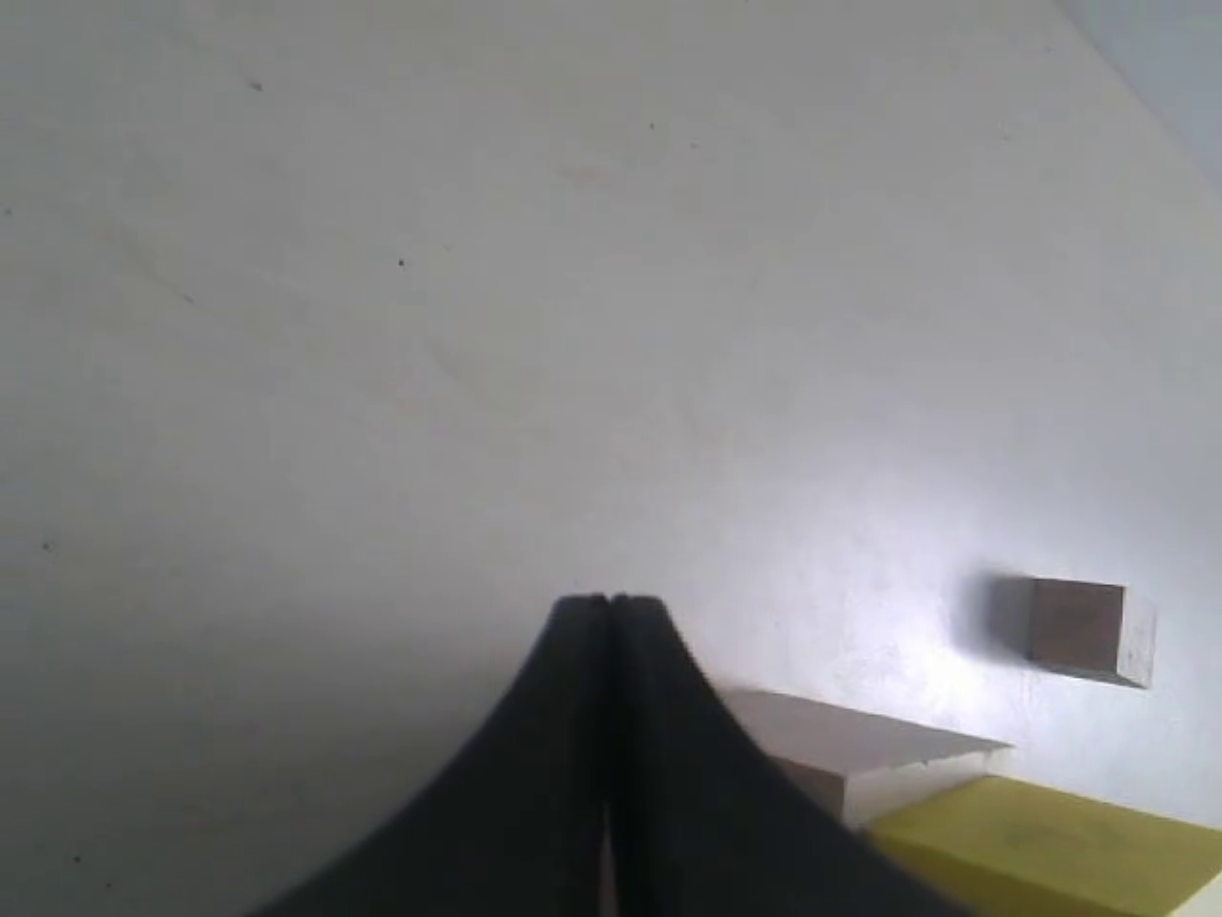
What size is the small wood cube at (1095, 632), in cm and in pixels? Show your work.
Physical size ≈ 5.4 cm
Edge pixels: (1032, 626), (1153, 638)
Size in the image = √((1153 - 1032)² + (638 - 626)²) = 122 px
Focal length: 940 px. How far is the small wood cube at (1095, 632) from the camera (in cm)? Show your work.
Distance = focal length · physical size / size in the image = 940 · 5.4 / 122 = 41.6 cm
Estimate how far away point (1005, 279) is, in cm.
44.5
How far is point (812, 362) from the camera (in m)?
0.339
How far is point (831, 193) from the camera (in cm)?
35.3
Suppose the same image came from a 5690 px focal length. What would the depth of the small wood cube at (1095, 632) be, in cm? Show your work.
Distance = focal length · physical size / size in the image = 5690 · 5.4 / 122 = 251.9 cm
